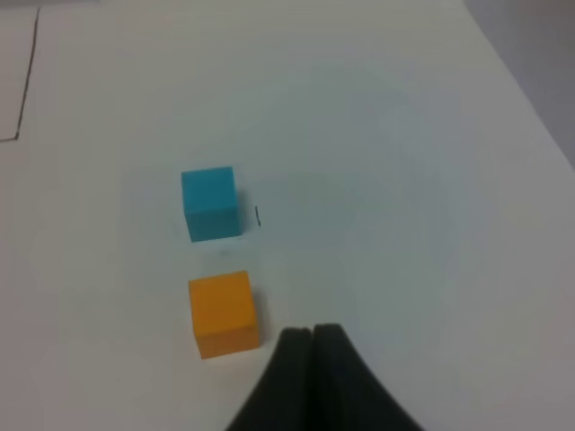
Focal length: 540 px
Q: Is the orange cube at pixel <225, 319> narrow enough for a 2.8 in grip? True or false?
A: True.
Q: The orange cube at pixel <225, 319> stays where it is. Does the blue cube at pixel <208, 189> need to move up or down in the image to get there?
A: down
Q: Would a finger opening of 3 in be wide enough for the blue cube at pixel <208, 189>? True or false?
A: True.
